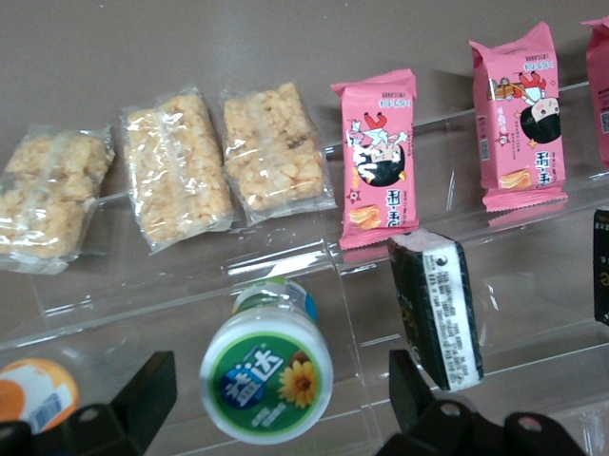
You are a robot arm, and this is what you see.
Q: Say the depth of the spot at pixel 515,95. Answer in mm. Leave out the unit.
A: 246
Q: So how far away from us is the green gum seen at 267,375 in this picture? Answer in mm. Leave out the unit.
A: 148
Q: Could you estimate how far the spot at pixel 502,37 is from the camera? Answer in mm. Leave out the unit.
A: 307
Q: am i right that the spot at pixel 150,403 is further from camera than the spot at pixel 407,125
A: no
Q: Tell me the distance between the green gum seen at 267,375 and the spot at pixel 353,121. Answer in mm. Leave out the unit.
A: 169
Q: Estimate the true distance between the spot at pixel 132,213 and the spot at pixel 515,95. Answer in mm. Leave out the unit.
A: 304
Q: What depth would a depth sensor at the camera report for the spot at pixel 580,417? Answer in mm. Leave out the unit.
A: 226
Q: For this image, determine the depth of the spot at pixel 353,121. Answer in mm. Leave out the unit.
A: 243
